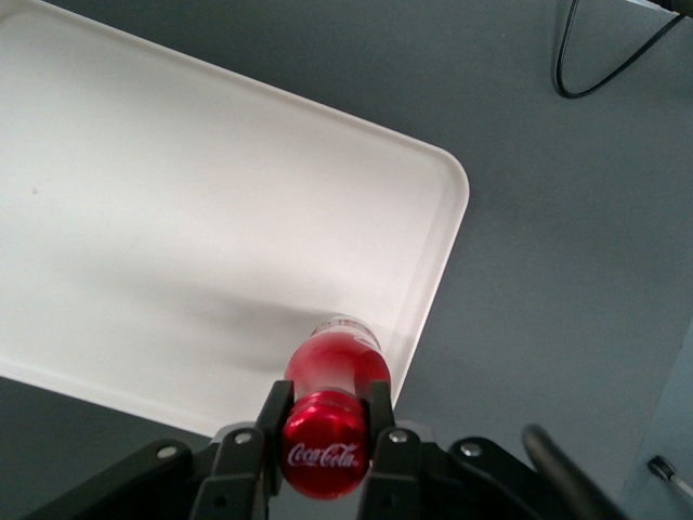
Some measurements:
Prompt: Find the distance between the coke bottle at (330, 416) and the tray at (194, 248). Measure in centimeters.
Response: about 22.6 cm

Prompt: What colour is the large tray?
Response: The large tray is white.

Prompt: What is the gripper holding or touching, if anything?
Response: The gripper has a red Coca-Cola bottle between its fingers.

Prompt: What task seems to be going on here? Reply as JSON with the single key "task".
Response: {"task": "picking up a Coca-Cola bottle from a white tray or placing it there"}

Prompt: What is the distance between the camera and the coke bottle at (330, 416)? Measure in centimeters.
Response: about 12.2 cm

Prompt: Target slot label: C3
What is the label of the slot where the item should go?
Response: The target slot label is C3.

